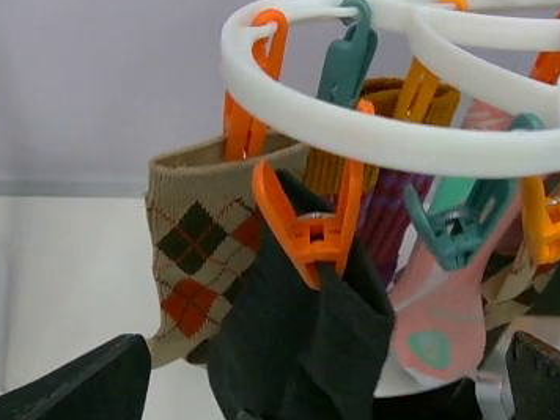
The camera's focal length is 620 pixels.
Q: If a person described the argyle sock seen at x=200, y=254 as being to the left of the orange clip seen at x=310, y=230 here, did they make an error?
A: no
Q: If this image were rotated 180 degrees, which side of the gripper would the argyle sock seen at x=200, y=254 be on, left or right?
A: right
